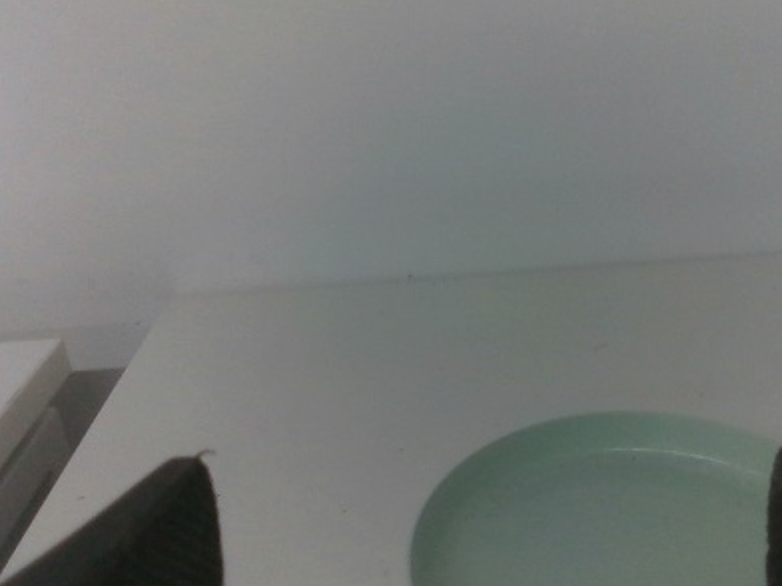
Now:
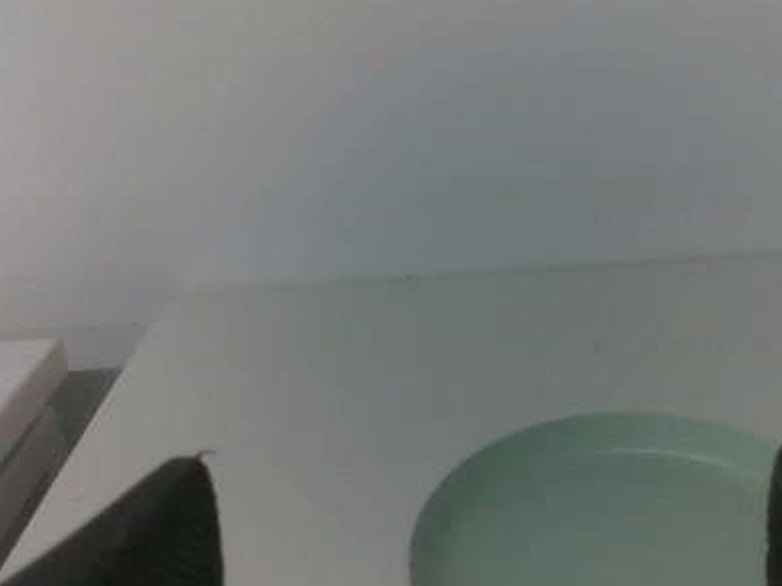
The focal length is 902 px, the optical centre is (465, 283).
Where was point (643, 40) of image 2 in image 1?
[644, 41]
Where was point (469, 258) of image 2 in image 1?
[471, 258]
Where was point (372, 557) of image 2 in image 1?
[373, 556]
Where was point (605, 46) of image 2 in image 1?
[606, 47]
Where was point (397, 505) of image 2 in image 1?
[399, 504]
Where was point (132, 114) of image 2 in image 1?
[134, 115]
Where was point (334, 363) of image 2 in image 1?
[335, 363]
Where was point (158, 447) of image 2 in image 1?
[159, 447]
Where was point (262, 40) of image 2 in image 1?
[264, 41]
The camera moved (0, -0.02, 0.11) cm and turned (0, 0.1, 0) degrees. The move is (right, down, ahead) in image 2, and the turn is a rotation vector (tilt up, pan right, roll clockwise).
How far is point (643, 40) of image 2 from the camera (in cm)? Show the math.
In image 1: (644, 41)
Lens distortion: small
Without the rotation = (644, 41) rotated by (0, -0.1, 0) degrees = (642, 41)
Shift in x = 642 - 643 = -1 px, too small to triangulate
Depth by eye ≈ 59.1 cm
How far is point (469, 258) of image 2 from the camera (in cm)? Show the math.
In image 1: (471, 258)
Lens distortion: small
Without the rotation = (471, 258) rotated by (0, -0.1, 0) degrees = (469, 258)
Shift in x = 469 - 469 = 0 px, too small to triangulate
Depth by eye ≈ 65.4 cm
